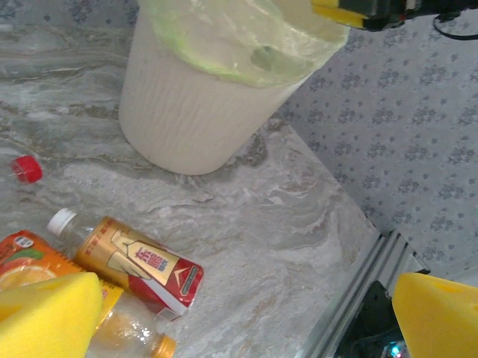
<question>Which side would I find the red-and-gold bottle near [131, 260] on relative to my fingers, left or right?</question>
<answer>left</answer>
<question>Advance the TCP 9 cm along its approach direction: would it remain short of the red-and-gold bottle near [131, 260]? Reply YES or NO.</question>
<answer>YES</answer>
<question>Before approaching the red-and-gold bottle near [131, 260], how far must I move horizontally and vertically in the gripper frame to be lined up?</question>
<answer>left: 12.6 cm, down: 14.6 cm</answer>
